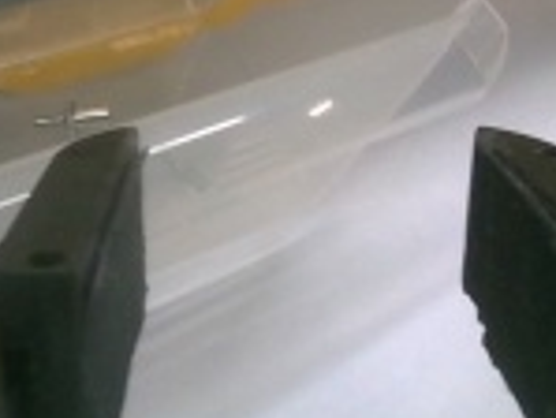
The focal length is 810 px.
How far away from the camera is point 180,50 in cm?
24.8

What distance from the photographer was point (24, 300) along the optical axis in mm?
70

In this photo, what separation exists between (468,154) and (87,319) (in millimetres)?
213

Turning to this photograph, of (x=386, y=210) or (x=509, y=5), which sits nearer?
(x=386, y=210)

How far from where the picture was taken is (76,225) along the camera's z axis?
0.077 meters

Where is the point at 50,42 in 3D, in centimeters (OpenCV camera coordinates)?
(-6.2, -4.5, 21.4)

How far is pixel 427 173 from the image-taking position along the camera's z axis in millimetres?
259

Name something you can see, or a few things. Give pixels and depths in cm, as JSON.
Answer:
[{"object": "drawer", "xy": [91, 31], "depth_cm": 21.9}]

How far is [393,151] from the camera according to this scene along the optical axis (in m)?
0.259

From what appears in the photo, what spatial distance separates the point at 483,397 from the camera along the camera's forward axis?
9.04 inches

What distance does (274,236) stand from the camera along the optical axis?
231 mm

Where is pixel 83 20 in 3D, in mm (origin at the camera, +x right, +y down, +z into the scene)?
(-53, -51, 214)

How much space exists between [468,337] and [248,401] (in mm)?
69

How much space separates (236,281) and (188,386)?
32mm

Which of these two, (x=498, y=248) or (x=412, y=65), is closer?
(x=498, y=248)

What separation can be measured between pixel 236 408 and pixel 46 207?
0.136 metres

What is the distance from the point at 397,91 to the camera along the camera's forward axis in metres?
0.153
